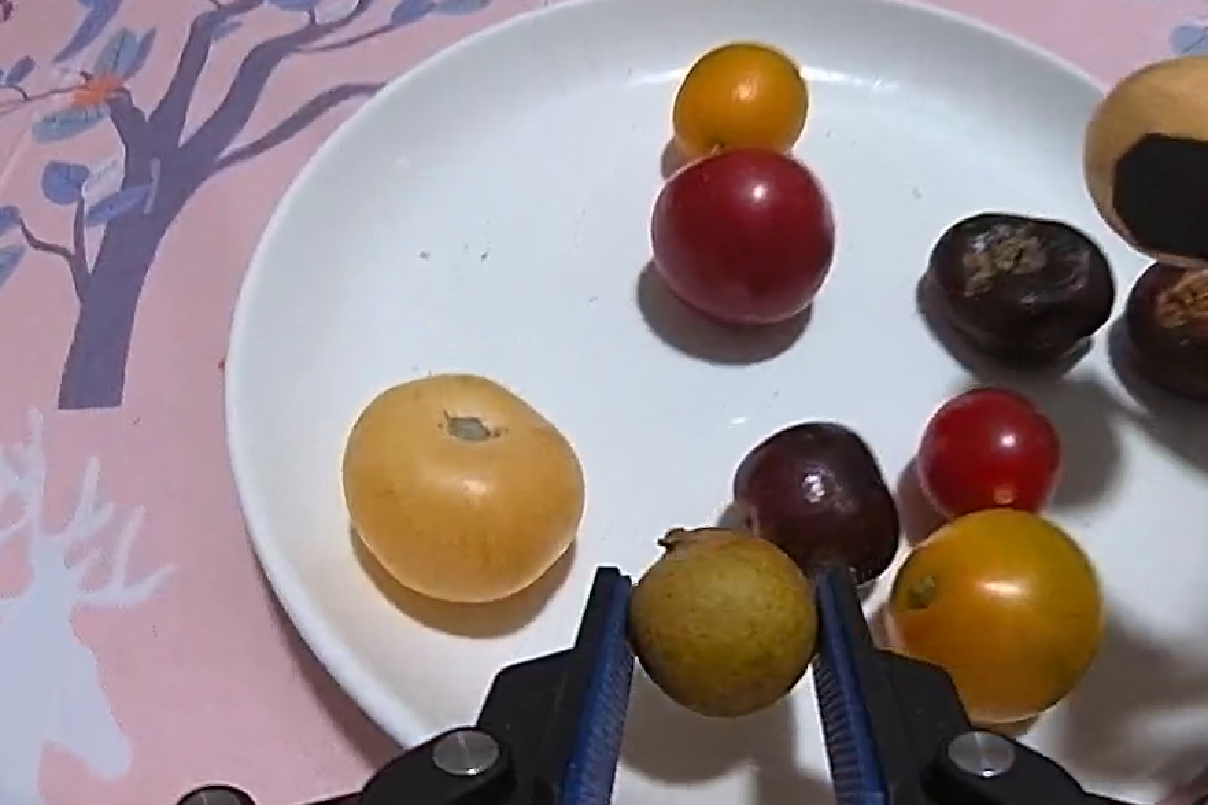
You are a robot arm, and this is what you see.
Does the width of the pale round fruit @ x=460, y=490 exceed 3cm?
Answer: Yep
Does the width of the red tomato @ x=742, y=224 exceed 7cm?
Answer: Nope
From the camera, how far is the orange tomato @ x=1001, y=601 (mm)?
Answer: 123mm
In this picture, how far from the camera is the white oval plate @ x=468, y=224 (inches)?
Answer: 8.4in
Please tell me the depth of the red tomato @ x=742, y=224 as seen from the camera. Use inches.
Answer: 6.9in
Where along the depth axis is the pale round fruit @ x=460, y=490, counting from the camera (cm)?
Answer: 13.2cm
